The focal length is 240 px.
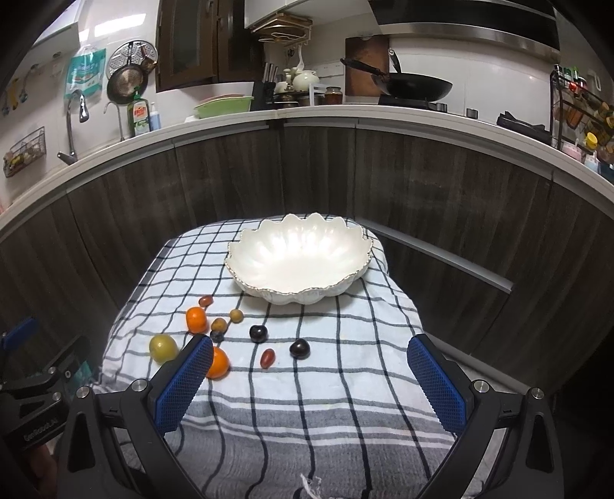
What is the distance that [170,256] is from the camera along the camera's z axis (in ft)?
1.791

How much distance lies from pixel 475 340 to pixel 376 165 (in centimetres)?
67.0

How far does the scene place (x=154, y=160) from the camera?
57.7 cm

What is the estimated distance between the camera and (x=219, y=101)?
85.3cm

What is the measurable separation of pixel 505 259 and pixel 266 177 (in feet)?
3.003

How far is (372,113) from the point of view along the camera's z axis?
0.552 m

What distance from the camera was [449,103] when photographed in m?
0.762

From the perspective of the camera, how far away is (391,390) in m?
0.252

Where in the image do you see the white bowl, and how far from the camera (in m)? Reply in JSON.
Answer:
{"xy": [297, 261], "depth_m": 0.513}

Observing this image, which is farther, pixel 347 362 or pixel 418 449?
pixel 347 362

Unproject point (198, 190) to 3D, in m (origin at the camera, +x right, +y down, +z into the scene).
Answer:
(-0.396, -0.261, 0.745)

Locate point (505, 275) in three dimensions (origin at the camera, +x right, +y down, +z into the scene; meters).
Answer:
(0.543, 0.030, 0.495)

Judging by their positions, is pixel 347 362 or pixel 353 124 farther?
pixel 353 124

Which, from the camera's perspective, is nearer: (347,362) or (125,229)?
(347,362)

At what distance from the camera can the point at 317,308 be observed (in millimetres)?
399

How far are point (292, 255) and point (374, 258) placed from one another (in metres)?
0.182

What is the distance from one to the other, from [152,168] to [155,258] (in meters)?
0.309

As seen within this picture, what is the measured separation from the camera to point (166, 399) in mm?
61
